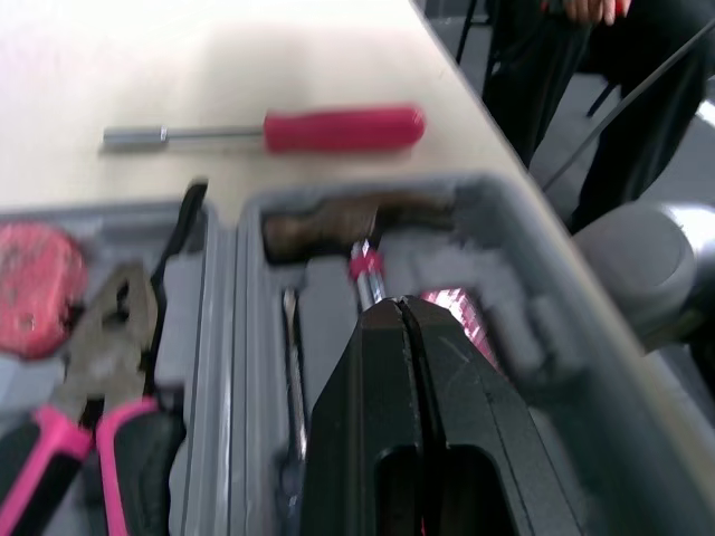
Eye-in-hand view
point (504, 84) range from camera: 38 inches
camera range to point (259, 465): 5 inches
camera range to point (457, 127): 10 inches
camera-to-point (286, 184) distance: 9 inches
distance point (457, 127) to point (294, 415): 8 inches
